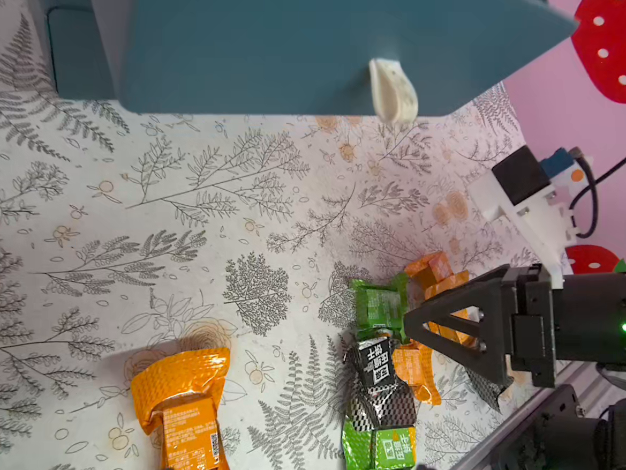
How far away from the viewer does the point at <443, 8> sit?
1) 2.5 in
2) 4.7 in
2) 4.7 in

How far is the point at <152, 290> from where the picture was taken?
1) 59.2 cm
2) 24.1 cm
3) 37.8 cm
2) 24.1 cm

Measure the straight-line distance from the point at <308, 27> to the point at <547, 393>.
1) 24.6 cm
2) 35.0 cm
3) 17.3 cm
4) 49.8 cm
4) 49.8 cm

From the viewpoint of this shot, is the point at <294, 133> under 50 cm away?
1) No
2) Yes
2) Yes

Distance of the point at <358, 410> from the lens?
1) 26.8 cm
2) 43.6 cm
1) 26.8 cm

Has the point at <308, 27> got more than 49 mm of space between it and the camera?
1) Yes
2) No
1) Yes

